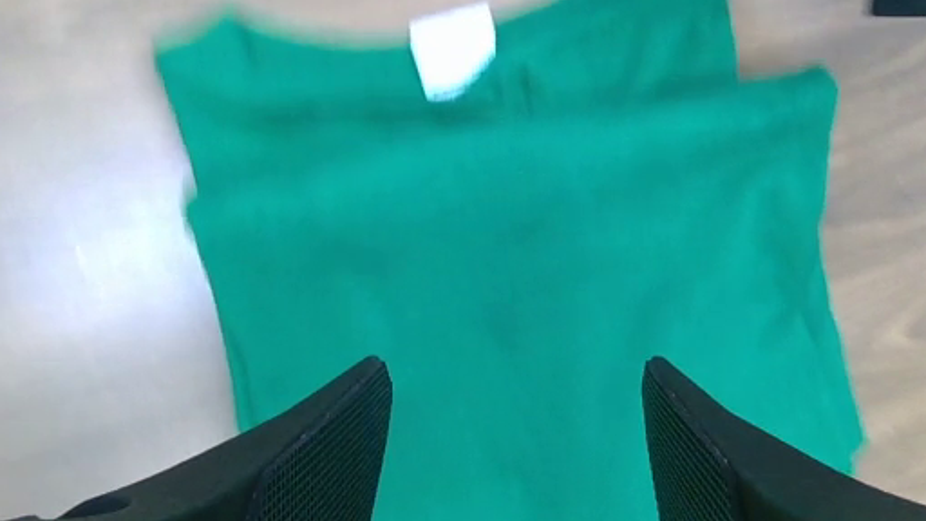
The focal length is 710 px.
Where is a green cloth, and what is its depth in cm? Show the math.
Position in the image: (550, 228)
Opposite edges: (228, 353), (817, 237)
Size in the image = sqrt((817 - 228)**2 + (353 - 237)**2) = 600 px
Actual size ~ 23.3 cm
Distance from the camera = focal length * actual size / size in the image = 710 * 23.3 / 600 = 27.6 cm
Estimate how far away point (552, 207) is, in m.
0.265
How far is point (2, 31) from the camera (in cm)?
23.3
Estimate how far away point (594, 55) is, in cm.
27.6
